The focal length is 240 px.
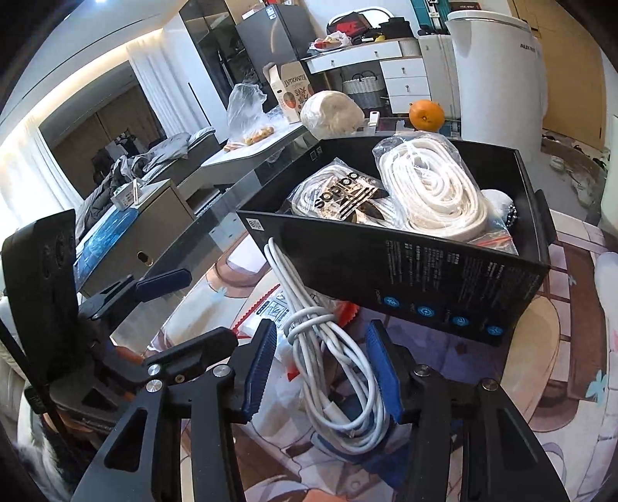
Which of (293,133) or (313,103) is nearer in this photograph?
(313,103)

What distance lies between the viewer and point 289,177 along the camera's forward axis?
0.593ft

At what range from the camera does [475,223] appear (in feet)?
0.36

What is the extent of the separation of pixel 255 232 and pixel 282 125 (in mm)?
1159

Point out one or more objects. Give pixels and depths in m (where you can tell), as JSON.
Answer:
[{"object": "black logo card", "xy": [340, 197], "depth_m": 0.161}, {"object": "coiled white charging cable", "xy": [340, 370]}, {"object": "open black cardboard box", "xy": [443, 293], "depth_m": 0.102}]

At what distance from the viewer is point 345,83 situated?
1.62 m

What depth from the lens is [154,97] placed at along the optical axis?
6.541 ft

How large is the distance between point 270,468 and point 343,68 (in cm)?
245.1

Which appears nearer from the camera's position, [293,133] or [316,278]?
[316,278]

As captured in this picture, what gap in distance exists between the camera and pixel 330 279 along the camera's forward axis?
15.2cm

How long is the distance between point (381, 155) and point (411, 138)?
0.03 metres

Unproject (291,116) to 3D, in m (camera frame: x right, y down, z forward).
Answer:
(-0.147, -0.764, 1.014)

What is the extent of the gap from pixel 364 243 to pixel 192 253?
27.5cm

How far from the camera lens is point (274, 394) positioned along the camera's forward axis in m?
0.14

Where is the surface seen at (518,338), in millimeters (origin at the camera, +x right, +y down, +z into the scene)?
(125, 45, 106)

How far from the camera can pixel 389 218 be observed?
149 millimetres

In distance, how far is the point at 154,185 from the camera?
60.9 cm

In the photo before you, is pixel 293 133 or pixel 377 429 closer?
pixel 377 429
